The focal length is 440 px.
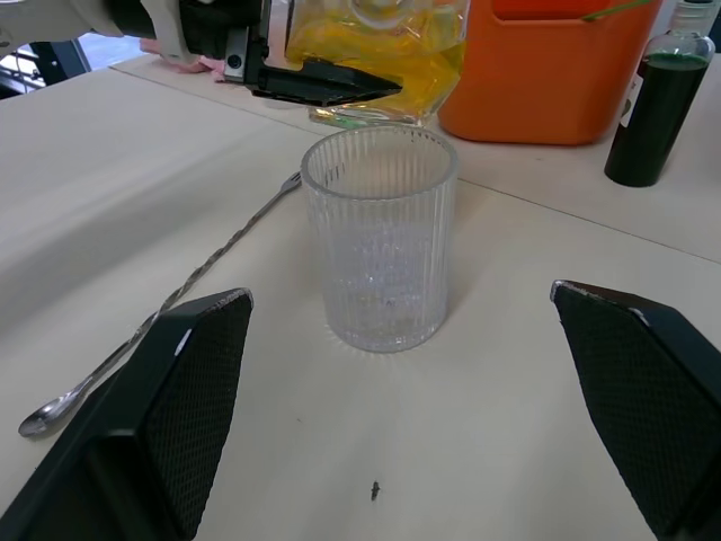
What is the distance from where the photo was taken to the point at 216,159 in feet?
1.314

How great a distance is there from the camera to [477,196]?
13.15 inches

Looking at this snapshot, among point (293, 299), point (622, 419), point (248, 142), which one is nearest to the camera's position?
point (622, 419)

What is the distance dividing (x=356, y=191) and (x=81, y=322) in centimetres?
18.0

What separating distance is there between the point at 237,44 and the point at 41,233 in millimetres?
227

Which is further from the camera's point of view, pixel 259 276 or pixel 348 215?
pixel 259 276

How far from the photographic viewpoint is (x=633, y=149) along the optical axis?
0.315 m

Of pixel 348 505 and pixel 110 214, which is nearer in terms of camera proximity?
pixel 348 505

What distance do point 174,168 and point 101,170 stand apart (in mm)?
67

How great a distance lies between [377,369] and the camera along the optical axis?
22.4 centimetres

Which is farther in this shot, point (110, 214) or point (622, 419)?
point (110, 214)

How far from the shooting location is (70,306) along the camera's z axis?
0.877ft

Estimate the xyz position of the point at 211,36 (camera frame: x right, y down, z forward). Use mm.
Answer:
(-74, -112, 215)

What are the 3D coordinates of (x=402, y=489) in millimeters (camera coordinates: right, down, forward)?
(17, 90, 177)

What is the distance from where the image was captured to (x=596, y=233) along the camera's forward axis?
291 millimetres

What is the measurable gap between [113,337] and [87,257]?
0.289 feet

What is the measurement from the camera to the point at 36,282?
28.5 centimetres

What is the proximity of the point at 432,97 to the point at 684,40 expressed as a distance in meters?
0.176

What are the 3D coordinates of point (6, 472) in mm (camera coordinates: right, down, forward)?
(-156, 91, 191)

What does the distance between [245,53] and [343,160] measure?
72mm

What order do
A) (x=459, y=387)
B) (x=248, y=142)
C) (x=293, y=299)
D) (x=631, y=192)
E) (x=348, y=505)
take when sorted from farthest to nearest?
(x=248, y=142)
(x=631, y=192)
(x=293, y=299)
(x=459, y=387)
(x=348, y=505)

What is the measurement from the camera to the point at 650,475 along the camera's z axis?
0.231ft

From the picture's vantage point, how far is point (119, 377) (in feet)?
0.203
